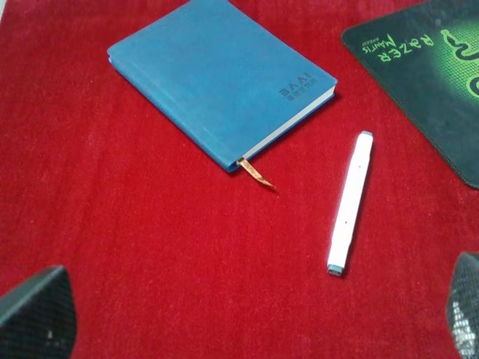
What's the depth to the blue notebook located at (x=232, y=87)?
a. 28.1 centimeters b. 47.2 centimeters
b. 47.2 centimeters

